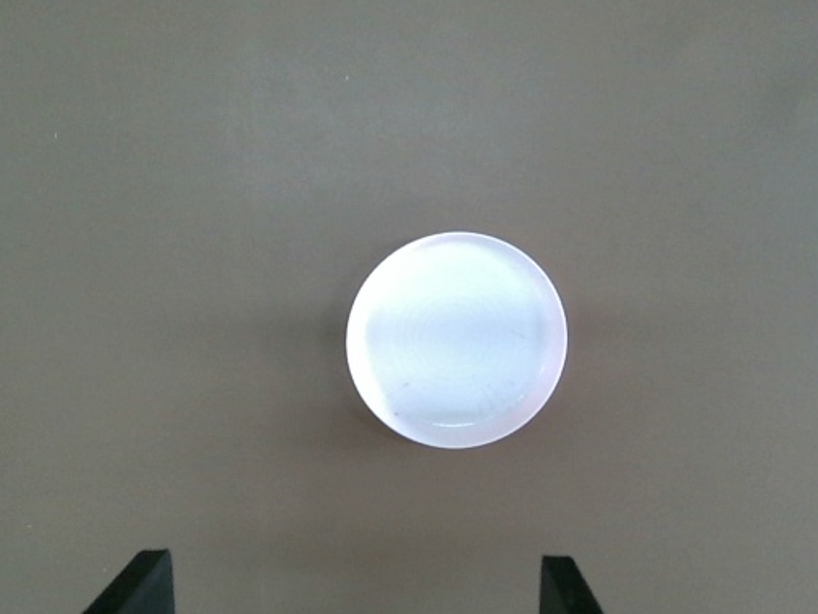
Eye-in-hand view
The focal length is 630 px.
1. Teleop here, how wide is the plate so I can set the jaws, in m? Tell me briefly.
Close to 0.185 m.
